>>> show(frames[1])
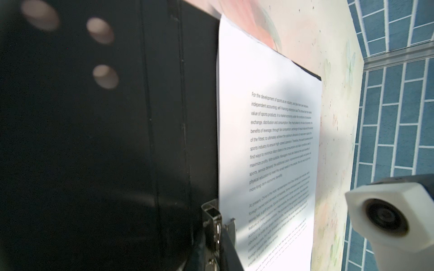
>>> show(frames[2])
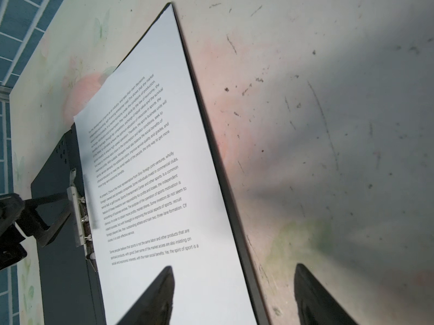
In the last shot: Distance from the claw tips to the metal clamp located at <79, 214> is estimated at 10.1 inches.
